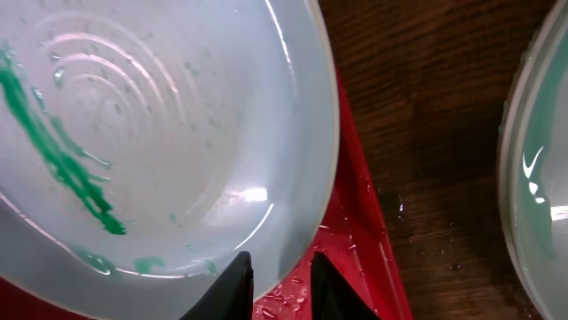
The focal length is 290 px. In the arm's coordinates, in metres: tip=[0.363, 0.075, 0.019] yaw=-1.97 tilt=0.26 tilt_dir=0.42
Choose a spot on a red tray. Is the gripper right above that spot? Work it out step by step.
Red tray: at (351, 236)
Going straight down, the gripper lands at: (291, 235)
Offset right in the picture ~ 0.024 m
Offset up in the picture ~ -0.004 m
Picture right, in the arm's axes = (cos(yaw), sin(yaw)) = (cos(-1.97), sin(-1.97)) = (-0.389, -0.921)
Picture up, in the arm's axes = (-sin(yaw), cos(yaw)) = (0.921, -0.389)
Move = offset right * picture right + offset up * picture up = 0.024 * (-0.389, -0.921) + (-0.004) * (0.921, -0.389) = (-0.013, -0.021) m
Goal = tip + move = (0.363, 0.075) + (-0.013, -0.021) = (0.350, 0.054) m
Length of the move = sqrt((-0.013)**2 + (-0.021)**2) = 0.025 m
Lined up (within 0.02 m)? 0.025 >= 0.02, so no
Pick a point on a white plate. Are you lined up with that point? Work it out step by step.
White plate: at (184, 84)
Going straight down, the gripper lands at: (291, 235)
Offset right in the picture ~ -0.042 m
Offset up in the picture ~ 0.057 m
Picture right, in the arm's axes = (cos(yaw), sin(yaw)) = (cos(-1.97), sin(-1.97)) = (-0.389, -0.921)
Picture up, in the arm's axes = (-sin(yaw), cos(yaw)) = (0.921, -0.389)
Move = offset right * picture right + offset up * picture up = -0.042 * (-0.389, -0.921) + 0.057 * (0.921, -0.389) = (0.069, 0.017) m
Goal = tip + move = (0.363, 0.075) + (0.069, 0.017) = (0.432, 0.092) m
Length of the move = sqrt(0.069**2 + 0.017**2) = 0.071 m
Lined up (within 0.02 m)? 0.071 >= 0.02, so no
